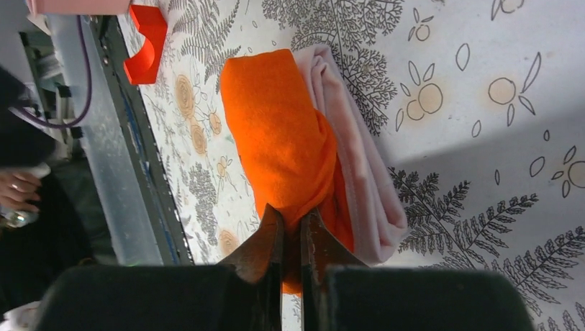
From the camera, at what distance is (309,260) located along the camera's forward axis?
0.262 feet

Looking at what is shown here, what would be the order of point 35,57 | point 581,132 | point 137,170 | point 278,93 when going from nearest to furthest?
point 581,132 → point 278,93 → point 137,170 → point 35,57

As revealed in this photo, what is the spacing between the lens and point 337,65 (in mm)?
150

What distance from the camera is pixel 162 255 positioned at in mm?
454

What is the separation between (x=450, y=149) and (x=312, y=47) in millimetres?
78

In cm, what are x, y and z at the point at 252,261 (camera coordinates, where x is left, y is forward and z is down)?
(1.0, 7.8, 2.4)

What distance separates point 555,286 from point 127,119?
471mm

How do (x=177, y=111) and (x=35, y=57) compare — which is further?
(x=35, y=57)

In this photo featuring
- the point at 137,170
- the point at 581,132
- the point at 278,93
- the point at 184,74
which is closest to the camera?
the point at 581,132

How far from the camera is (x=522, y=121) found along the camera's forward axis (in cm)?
9.9

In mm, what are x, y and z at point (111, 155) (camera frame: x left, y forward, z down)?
(333, 572, -19)

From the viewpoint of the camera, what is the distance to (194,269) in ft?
0.11

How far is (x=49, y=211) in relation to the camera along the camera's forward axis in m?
0.84

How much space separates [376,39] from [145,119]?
13.20 inches

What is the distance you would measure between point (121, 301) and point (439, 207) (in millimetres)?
123

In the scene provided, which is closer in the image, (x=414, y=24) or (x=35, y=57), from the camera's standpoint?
(x=414, y=24)

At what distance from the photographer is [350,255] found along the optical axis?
0.276 feet

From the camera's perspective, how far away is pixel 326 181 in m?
0.13

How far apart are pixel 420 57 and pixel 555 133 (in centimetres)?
5.2

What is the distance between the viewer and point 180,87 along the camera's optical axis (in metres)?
0.29

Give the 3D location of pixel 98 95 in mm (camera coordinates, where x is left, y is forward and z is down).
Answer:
(336, 540, -121)

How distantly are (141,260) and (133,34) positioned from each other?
1.325 ft

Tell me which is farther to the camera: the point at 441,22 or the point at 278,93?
the point at 278,93
